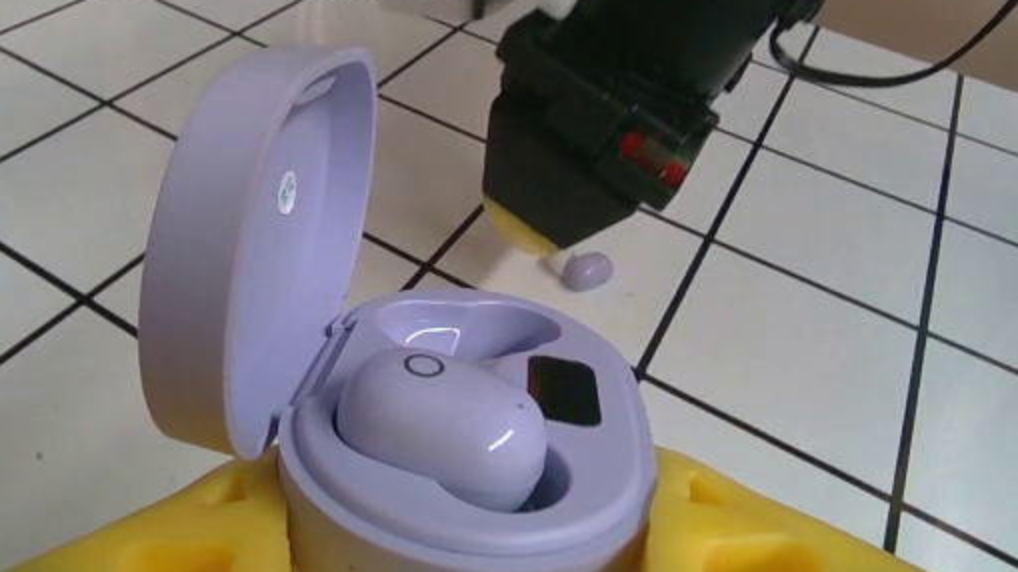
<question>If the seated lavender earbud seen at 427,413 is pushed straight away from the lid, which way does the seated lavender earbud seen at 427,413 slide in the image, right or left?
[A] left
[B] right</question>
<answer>B</answer>
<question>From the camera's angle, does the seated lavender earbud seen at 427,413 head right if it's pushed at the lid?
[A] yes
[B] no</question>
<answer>B</answer>
